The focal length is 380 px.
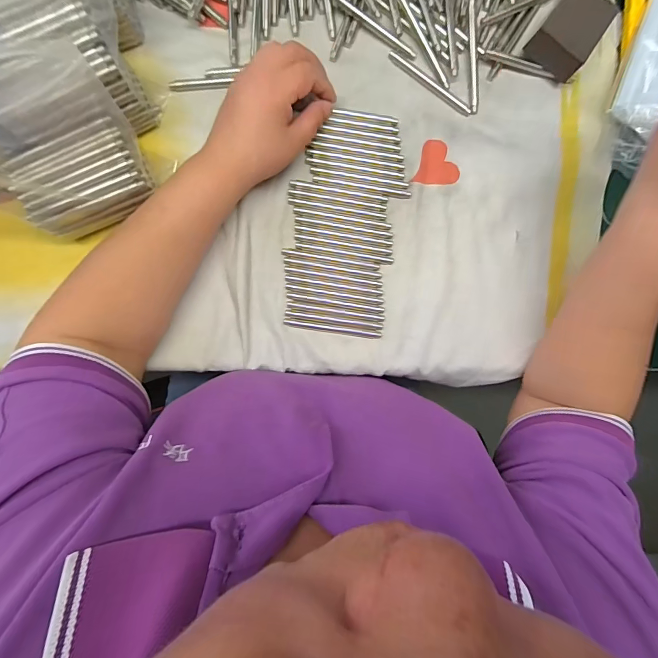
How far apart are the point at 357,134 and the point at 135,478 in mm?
335

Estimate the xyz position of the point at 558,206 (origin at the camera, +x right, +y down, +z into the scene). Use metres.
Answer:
(0.223, -0.119, 0.367)

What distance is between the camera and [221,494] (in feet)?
0.769

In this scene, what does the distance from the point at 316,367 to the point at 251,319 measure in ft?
0.256

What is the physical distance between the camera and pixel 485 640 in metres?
0.067

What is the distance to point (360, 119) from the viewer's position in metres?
0.356

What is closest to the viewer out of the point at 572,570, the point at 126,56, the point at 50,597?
the point at 50,597

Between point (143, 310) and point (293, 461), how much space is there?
0.568 feet

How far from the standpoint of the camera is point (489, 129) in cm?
36.1

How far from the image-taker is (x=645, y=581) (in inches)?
8.44

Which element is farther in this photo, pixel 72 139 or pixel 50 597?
pixel 72 139

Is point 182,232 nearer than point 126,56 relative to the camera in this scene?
Yes

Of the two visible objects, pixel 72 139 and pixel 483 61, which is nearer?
pixel 72 139

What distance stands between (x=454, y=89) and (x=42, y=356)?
0.417m

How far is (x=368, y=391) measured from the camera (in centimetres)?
34.1

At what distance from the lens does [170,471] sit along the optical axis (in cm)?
23.5

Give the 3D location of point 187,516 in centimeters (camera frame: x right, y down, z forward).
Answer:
(-8.1, 10.8, 21.7)

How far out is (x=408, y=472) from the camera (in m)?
0.269

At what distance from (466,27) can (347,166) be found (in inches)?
6.71

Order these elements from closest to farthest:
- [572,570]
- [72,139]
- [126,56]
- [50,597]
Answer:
[50,597] → [572,570] → [72,139] → [126,56]

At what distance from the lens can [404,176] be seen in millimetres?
360

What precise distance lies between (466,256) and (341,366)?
0.529ft

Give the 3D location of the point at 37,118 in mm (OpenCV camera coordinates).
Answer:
(-222, -160, 288)
